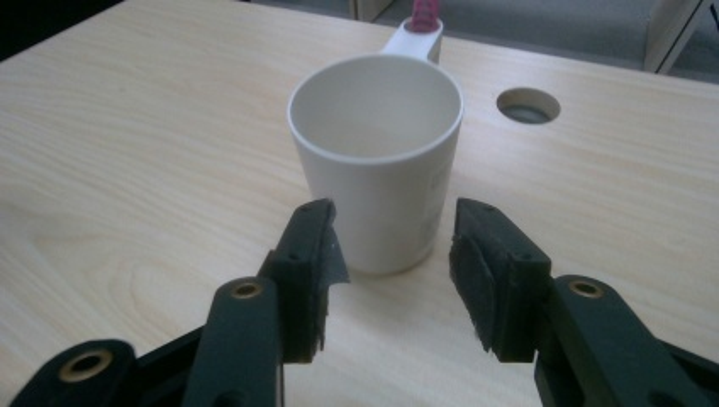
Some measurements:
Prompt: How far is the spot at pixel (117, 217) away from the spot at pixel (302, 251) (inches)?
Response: Looks like 9.6 in.

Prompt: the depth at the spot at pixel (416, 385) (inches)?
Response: The depth is 7.0 in.

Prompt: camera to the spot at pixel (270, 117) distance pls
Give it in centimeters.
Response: It's about 31.8 cm away.

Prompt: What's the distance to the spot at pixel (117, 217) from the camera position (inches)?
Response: Maybe 10.2 in.

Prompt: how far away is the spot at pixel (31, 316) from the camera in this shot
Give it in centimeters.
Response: Close to 21.7 cm.

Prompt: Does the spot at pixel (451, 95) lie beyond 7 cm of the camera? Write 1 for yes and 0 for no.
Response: 1

